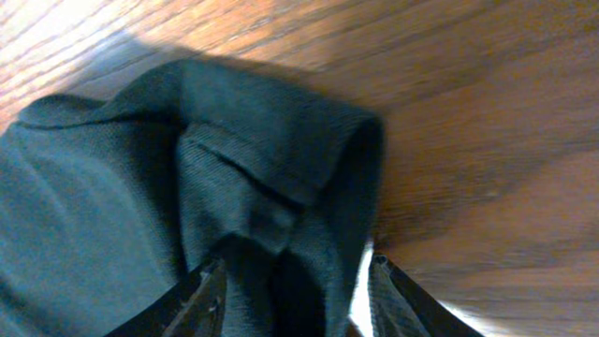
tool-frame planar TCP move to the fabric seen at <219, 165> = Left: 26 millimetres / up: 29 millimetres.
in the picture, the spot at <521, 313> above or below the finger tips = Below.
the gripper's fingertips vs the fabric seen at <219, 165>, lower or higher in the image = Lower.
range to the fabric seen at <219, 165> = 102 millimetres.
